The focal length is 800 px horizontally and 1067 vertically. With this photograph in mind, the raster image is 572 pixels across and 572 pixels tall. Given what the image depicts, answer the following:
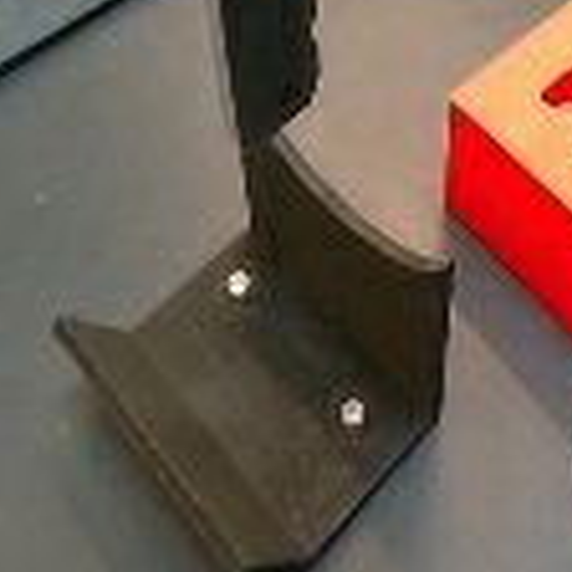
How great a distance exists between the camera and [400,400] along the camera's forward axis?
0.335 metres

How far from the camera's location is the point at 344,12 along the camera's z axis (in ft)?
1.591

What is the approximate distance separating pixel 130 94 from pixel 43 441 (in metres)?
0.171

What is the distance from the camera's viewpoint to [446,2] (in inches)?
19.00

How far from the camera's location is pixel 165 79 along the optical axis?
466 millimetres

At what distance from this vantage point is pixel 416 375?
0.325 m

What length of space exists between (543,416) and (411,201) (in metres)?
0.113

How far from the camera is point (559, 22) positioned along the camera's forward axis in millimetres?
385

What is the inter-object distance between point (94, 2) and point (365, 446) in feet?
0.914

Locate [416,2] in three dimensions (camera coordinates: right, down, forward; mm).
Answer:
(79, -126, 485)

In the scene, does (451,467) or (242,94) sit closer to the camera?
(242,94)

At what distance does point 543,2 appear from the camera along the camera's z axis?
1.562 ft

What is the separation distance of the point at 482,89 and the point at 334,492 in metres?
0.155

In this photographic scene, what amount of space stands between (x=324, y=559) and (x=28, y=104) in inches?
10.49

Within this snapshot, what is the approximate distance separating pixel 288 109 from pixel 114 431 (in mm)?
195

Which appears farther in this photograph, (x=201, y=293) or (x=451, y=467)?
(x=201, y=293)

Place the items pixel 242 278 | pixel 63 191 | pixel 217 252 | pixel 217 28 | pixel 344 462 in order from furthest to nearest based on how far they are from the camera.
pixel 63 191 > pixel 217 252 > pixel 242 278 > pixel 344 462 > pixel 217 28

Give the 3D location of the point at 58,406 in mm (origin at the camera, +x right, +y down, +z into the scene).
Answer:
(-98, 40, 359)

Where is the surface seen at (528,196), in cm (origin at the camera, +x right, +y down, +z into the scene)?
(10.6, -2.9, 34.2)

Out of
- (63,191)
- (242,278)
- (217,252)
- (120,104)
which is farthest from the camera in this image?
(120,104)

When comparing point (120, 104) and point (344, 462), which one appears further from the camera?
point (120, 104)

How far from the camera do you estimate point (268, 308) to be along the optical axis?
0.366 meters

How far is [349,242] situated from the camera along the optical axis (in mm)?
324
